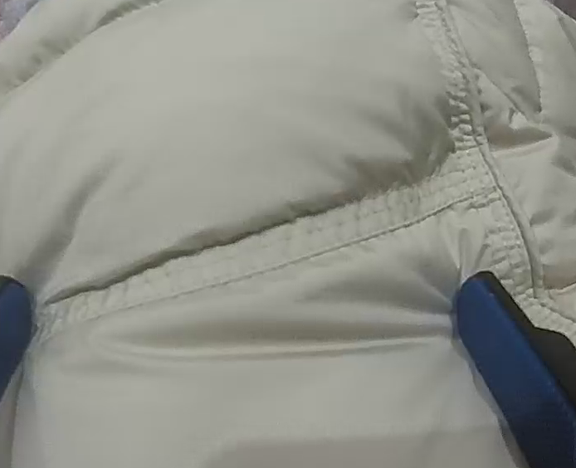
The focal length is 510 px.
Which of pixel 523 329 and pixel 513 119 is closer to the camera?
pixel 523 329

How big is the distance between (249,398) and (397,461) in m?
0.034

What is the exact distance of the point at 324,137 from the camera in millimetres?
109

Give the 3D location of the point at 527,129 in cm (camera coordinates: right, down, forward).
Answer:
(6.4, -2.5, 12.2)

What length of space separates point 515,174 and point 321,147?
0.052 meters

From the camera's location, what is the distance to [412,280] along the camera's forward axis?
0.368ft

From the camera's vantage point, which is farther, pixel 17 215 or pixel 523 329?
pixel 17 215

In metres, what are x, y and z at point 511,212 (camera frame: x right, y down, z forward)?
(0.055, -0.004, 0.116)

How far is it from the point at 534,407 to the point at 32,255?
115 millimetres

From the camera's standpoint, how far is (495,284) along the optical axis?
10.5 centimetres

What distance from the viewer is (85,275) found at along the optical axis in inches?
4.35

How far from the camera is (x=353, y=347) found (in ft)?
0.357

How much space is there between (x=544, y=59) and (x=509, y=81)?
0.021m

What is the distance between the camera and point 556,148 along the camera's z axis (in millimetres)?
122

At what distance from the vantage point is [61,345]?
0.109m

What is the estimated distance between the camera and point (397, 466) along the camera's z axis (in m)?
0.097

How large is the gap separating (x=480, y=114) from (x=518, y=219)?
0.091ft

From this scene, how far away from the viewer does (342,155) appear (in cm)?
11.0

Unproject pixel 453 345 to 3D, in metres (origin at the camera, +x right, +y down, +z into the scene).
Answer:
(0.039, 0.027, 0.113)

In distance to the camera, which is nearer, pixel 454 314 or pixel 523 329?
pixel 523 329
